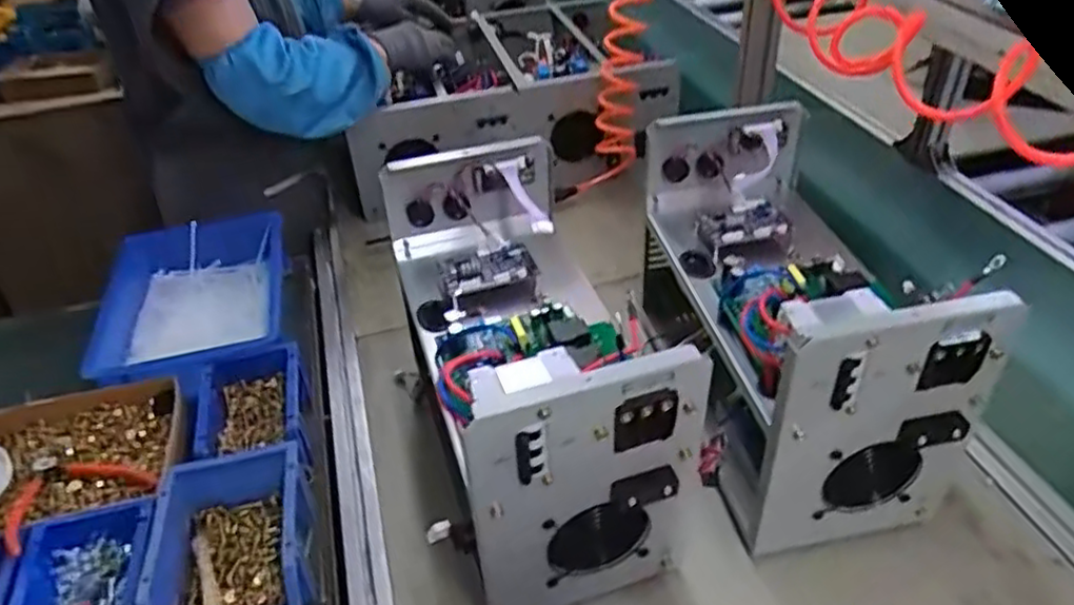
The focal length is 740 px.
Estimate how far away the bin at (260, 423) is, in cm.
78.4
